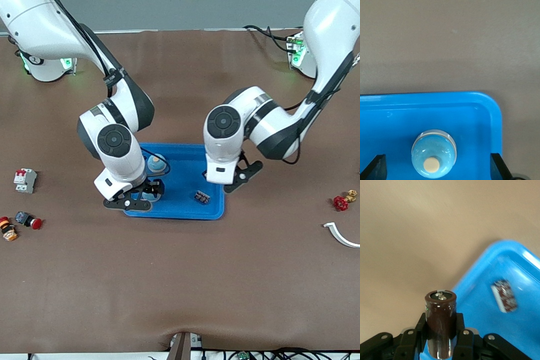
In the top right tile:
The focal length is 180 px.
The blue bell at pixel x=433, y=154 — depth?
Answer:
22.3 cm
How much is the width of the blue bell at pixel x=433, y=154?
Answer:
6.0 cm
